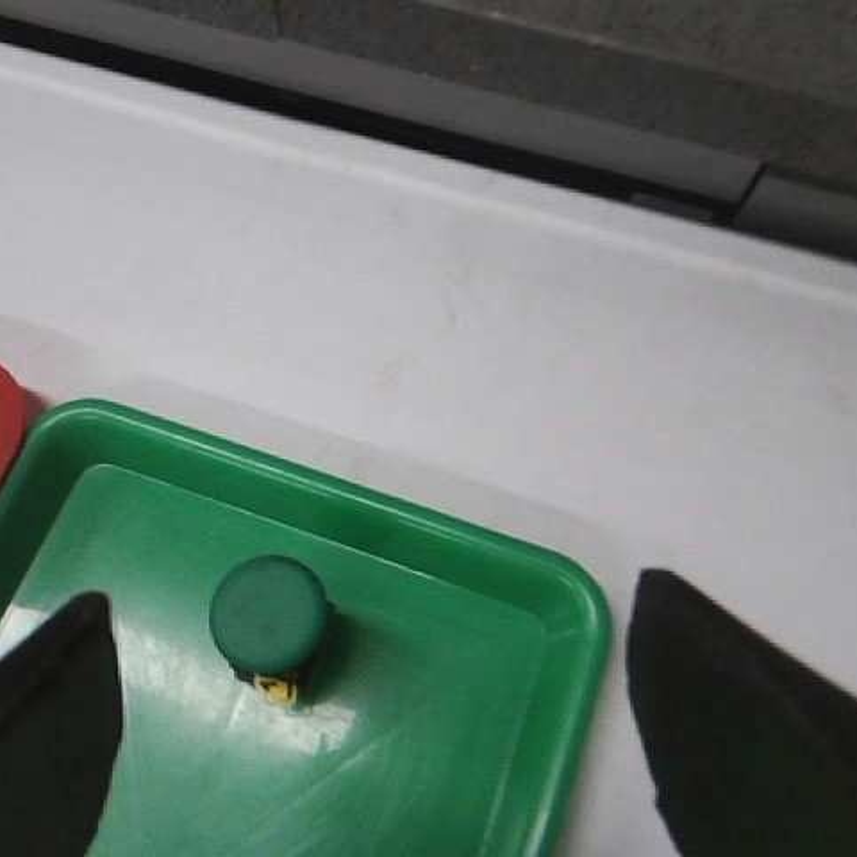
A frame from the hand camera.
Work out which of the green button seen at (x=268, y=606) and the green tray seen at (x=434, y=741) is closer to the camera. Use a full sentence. Checking the green button seen at (x=268, y=606) against the green tray seen at (x=434, y=741), the one with less depth is the green button.
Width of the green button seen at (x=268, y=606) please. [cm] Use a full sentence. The breadth of the green button seen at (x=268, y=606) is about 3.7 centimetres.
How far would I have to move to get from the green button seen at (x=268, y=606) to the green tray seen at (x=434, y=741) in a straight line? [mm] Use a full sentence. Between the green button seen at (x=268, y=606) and the green tray seen at (x=434, y=741), the distance is 103 millimetres.
